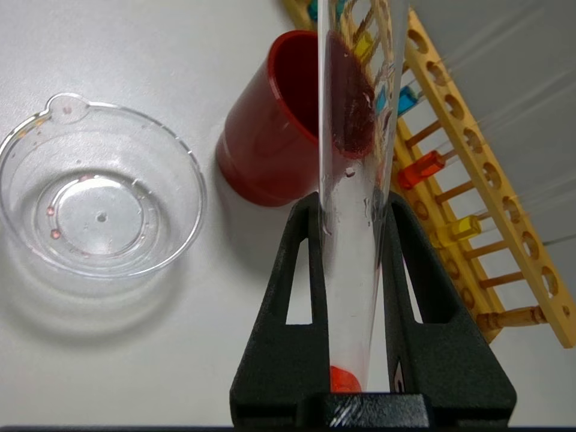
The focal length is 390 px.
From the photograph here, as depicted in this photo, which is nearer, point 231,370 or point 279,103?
point 279,103

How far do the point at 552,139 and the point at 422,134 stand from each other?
0.190m

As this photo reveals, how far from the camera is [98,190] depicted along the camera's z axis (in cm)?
22.3

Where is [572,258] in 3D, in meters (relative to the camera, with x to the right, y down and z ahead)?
(0.337, 0.051, 0.435)

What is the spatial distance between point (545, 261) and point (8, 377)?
332mm

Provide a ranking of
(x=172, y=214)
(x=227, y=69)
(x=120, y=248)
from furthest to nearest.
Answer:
(x=227, y=69) → (x=172, y=214) → (x=120, y=248)

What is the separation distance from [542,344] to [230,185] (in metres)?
0.369

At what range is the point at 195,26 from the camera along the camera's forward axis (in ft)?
0.994

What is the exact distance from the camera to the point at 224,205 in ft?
0.853

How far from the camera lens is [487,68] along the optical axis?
1.479ft

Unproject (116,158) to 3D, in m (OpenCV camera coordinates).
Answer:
(-0.099, -0.033, 0.234)

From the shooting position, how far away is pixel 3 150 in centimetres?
17.1

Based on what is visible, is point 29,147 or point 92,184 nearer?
point 29,147

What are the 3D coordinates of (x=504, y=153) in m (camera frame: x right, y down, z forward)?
(0.268, -0.077, 0.462)

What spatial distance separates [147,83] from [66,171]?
8.2 centimetres

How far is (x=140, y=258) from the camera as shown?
0.221m

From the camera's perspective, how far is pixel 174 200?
0.243 meters

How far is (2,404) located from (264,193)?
0.530 feet

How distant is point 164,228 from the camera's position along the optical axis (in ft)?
0.767

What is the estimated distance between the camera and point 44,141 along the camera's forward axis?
0.638 ft

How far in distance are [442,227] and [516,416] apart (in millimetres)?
184

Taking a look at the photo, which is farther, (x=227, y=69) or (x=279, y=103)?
(x=227, y=69)

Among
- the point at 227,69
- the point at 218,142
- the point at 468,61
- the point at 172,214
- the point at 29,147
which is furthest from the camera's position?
the point at 468,61
